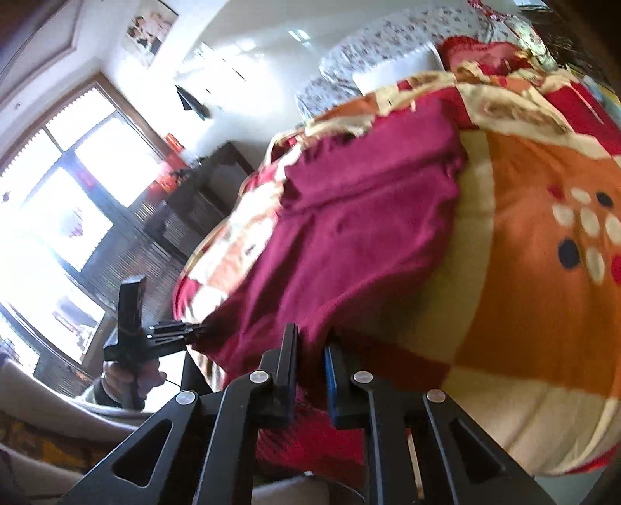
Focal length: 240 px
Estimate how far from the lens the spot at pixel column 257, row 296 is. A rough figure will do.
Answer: Maybe 32 cm.
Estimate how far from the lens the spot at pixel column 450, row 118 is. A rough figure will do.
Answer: Maybe 24 cm.
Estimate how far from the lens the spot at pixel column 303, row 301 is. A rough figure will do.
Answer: Maybe 28 cm.
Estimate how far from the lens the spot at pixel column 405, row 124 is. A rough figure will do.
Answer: Maybe 30 cm.
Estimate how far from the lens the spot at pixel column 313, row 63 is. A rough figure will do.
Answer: Maybe 104 cm.
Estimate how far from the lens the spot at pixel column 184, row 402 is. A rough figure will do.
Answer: Maybe 6 cm.
